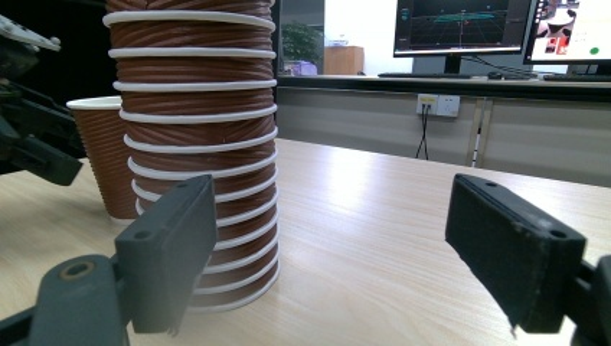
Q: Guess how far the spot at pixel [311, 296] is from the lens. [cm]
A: 20 centimeters
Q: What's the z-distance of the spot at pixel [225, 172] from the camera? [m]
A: 0.16 meters
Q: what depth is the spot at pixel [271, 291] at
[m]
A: 0.20 meters
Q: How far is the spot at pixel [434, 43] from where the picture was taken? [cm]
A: 162 centimeters
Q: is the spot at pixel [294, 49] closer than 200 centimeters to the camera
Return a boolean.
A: false
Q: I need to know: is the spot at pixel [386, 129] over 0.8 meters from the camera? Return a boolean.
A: true
